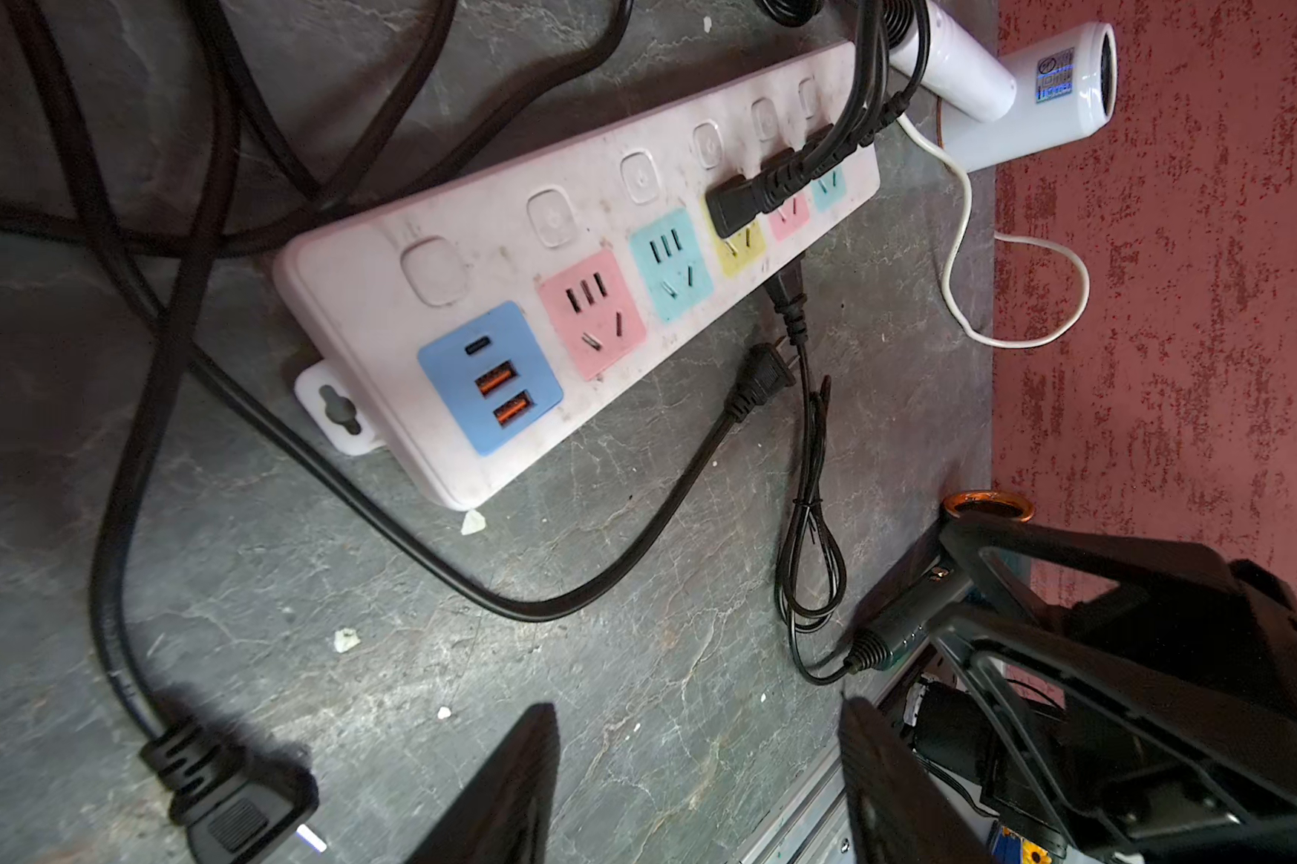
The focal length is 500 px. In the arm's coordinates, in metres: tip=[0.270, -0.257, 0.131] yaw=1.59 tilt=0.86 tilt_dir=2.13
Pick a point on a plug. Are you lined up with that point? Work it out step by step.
Plug: at (246, 802)
Where the gripper would land, going straight down: (468, 579)
Offset right in the picture ≈ -0.061 m
Offset up in the picture ≈ -0.039 m
Picture right, in the arm's axes = (cos(yaw), sin(yaw)) = (cos(1.59), sin(1.59)) = (-0.019, 1.000)
Picture up, in the arm's axes = (-sin(yaw), cos(yaw)) = (-1.000, -0.019)
Move = offset right · picture right + offset up · picture up = -0.061 · (-0.019, 1.000) + (-0.039) · (-1.000, -0.019) = (0.040, -0.060) m
Goal = tip + move = (0.270, -0.257) + (0.040, -0.060) = (0.310, -0.317) m
Length of the move = √(0.040² + (-0.060)²) = 0.072 m
Lined up (within 0.02 m)? 0.072 ≥ 0.02, so no
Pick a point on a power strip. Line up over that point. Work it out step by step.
Power strip: at (488, 304)
Where the gripper would land, going straight down: (468, 579)
Offset right in the picture ≈ -0.002 m
Offset up in the picture ≈ 0.085 m
Picture right, in the arm's axes = (cos(yaw), sin(yaw)) = (cos(1.59), sin(1.59)) = (-0.019, 1.000)
Picture up, in the arm's axes = (-sin(yaw), cos(yaw)) = (-1.000, -0.019)
Move = offset right · picture right + offset up · picture up = -0.002 · (-0.019, 1.000) + 0.085 · (-1.000, -0.019) = (-0.085, -0.004) m
Goal = tip + move = (0.270, -0.257) + (-0.085, -0.004) = (0.185, -0.261) m
Length of the move = √((-0.085)² + (-0.004)²) = 0.085 m
Lined up to begin with (within 0.02 m)? 0.085 ≥ 0.02, so no
